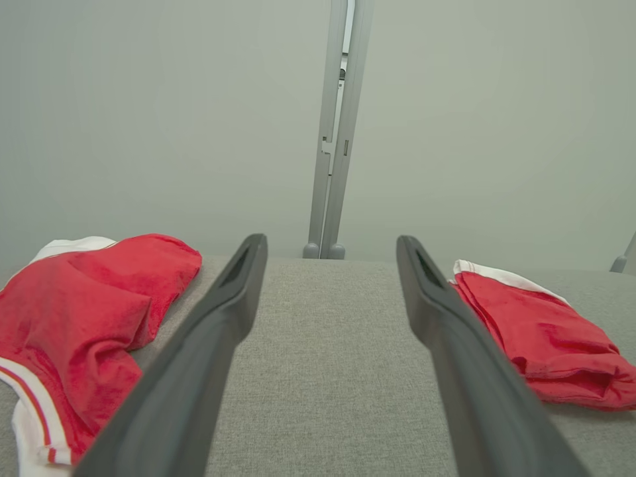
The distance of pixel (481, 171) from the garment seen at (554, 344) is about 60.8 centimetres.
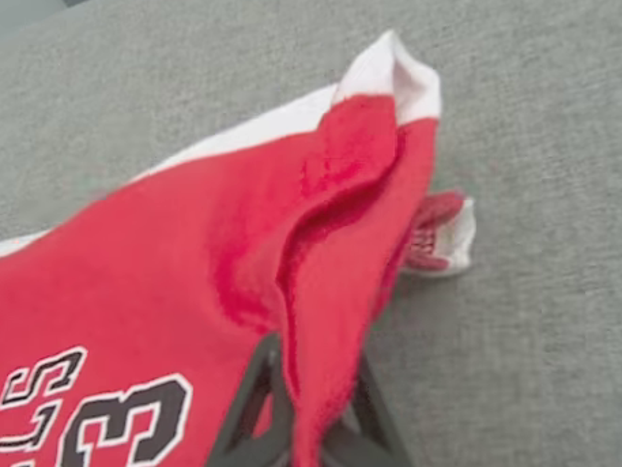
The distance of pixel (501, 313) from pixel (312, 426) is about 9.1 centimetres.
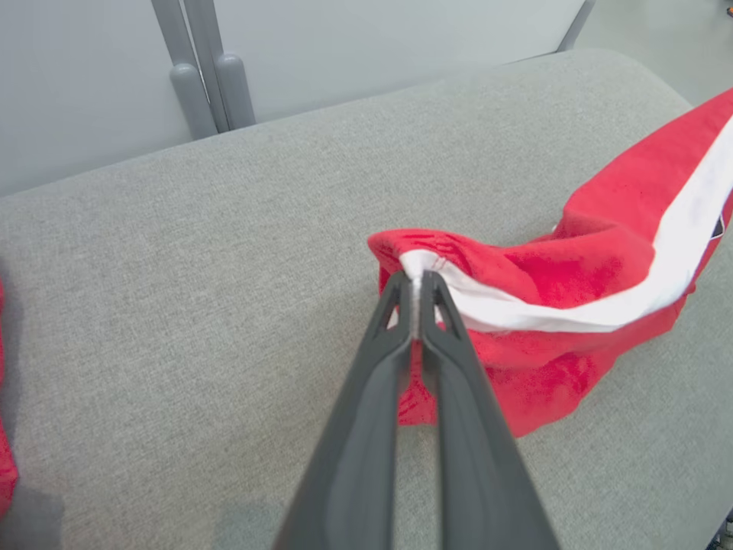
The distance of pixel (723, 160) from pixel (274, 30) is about 62.9 centimetres.
